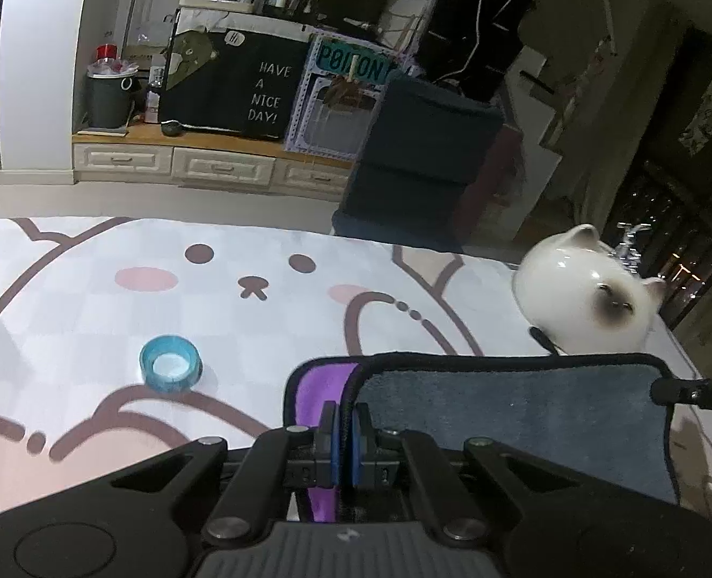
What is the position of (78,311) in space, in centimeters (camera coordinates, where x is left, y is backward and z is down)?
(19.5, -23.3, 1.2)

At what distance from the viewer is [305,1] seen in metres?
1.422

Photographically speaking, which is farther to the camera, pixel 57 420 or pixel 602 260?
pixel 602 260

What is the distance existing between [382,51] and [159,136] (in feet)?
3.551

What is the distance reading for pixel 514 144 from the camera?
1797mm

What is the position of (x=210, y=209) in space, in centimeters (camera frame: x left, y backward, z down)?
(64.5, -169.0, -36.2)

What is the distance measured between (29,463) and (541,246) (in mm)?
491

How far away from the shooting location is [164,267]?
293 mm

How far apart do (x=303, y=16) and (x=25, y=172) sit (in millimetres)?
1497

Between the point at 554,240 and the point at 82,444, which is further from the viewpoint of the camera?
the point at 554,240

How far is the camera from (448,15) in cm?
144.2

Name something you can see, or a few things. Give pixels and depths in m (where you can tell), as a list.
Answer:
- narrow purple strip (320,388): 0.253 m
- bear-print table cover (80,302): 0.238 m
- small blue ring (171,365)
- towel (509,421)

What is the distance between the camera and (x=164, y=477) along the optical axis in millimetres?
75

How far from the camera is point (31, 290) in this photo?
22.7 centimetres

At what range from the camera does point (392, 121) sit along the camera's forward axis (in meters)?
0.945

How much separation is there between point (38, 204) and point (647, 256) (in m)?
3.629

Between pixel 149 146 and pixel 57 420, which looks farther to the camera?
pixel 149 146

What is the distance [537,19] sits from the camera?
5.076 feet
